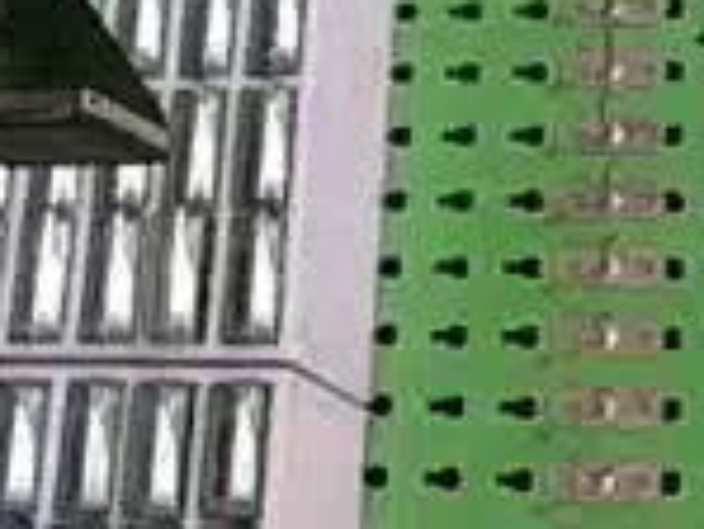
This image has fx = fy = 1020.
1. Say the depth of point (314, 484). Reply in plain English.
Along the camera's viewing axis, point (314, 484) is 0.62 m out.
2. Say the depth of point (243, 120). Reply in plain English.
Along the camera's viewing axis, point (243, 120) is 0.64 m out.
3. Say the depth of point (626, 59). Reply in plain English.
Along the camera's viewing axis, point (626, 59) is 0.75 m out.
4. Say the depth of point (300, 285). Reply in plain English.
Along the camera's viewing axis, point (300, 285) is 0.61 m out.
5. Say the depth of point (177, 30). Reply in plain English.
Along the camera's viewing axis, point (177, 30) is 0.66 m out.
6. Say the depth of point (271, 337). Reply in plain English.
Along the camera's viewing axis, point (271, 337) is 0.59 m out.
